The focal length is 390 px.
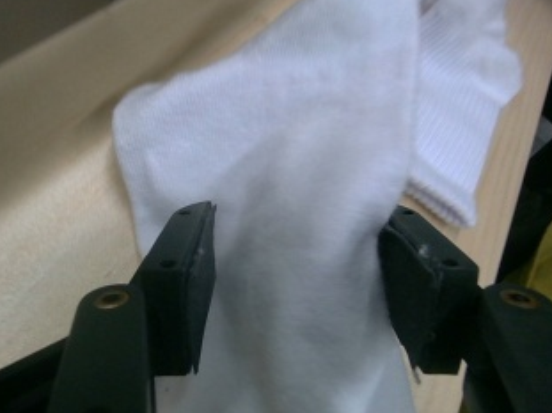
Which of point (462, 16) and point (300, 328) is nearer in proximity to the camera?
point (300, 328)

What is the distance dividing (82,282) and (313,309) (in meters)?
0.062

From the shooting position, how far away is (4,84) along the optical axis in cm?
10.6

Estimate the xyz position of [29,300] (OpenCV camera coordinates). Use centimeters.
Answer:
(-6.3, 2.4, 9.3)

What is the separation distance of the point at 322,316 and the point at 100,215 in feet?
0.223

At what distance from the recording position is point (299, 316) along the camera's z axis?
8.9 centimetres

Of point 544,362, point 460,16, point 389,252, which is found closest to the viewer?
point 544,362

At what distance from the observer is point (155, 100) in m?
0.101

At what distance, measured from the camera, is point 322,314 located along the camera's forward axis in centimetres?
8.9

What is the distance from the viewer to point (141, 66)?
12.9cm

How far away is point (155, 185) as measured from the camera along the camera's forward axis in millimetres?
98

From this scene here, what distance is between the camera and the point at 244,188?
0.105 metres

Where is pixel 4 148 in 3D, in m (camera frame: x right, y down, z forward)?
(-0.075, -0.016, 0.102)

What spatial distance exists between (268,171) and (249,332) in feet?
0.137

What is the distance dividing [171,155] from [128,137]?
0.044ft

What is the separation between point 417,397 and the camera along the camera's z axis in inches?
5.33

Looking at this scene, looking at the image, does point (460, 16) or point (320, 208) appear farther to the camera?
point (460, 16)

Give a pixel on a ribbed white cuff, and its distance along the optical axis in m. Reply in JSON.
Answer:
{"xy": [465, 101], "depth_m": 0.201}
